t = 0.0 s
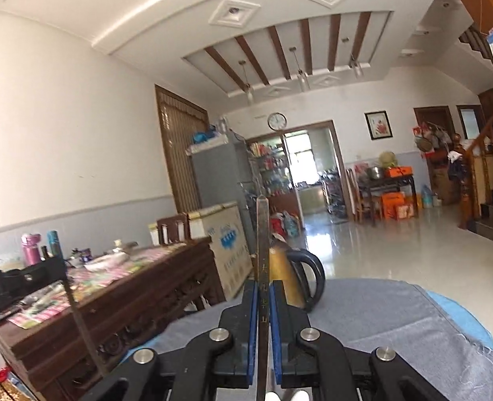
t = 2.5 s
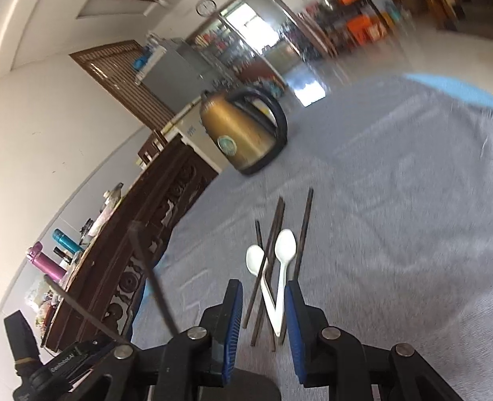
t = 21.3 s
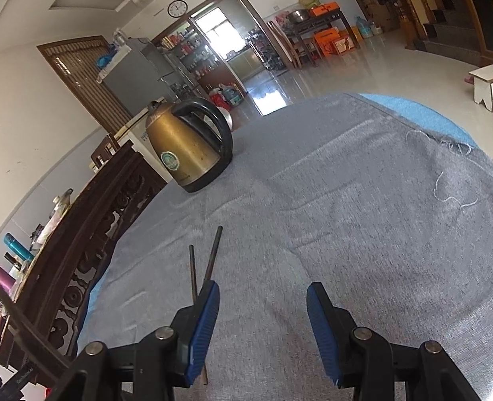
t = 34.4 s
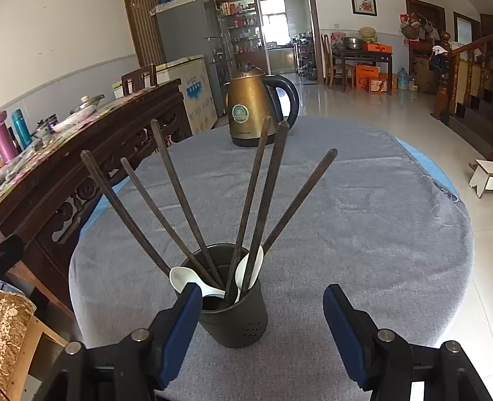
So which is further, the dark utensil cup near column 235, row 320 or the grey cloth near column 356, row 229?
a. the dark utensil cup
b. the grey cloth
b

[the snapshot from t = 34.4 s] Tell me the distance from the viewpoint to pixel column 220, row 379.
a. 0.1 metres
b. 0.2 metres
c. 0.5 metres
b

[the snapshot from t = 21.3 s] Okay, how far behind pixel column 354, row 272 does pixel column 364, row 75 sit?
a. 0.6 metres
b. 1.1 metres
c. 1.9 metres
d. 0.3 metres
c

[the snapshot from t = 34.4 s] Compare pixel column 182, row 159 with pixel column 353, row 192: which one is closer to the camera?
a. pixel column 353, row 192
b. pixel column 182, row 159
a

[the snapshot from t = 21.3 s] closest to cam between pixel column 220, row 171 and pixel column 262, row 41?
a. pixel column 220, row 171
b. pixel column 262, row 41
a

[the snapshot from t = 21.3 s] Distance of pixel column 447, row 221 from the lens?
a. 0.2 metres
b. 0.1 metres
a

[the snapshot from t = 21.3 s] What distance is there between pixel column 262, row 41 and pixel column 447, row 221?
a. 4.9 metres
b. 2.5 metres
a

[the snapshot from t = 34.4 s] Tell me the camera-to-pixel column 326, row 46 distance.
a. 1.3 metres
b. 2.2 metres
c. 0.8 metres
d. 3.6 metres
d

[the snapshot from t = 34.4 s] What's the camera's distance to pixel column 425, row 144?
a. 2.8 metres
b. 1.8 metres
b

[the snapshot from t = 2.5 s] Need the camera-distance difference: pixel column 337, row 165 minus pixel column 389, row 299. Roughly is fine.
0.2 metres

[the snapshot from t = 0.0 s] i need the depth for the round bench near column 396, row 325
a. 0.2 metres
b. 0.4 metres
b

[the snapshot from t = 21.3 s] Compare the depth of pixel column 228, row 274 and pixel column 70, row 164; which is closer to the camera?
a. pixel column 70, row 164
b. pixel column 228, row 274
b

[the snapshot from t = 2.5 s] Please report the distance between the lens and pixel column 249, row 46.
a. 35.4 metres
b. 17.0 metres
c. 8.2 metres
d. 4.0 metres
d

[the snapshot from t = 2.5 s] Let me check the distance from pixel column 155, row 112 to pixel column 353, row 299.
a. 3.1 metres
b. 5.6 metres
a

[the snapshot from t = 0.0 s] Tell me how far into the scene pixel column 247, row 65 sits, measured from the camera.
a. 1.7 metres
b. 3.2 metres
b

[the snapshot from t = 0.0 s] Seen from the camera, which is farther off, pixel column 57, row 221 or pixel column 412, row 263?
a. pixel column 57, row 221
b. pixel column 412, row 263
b

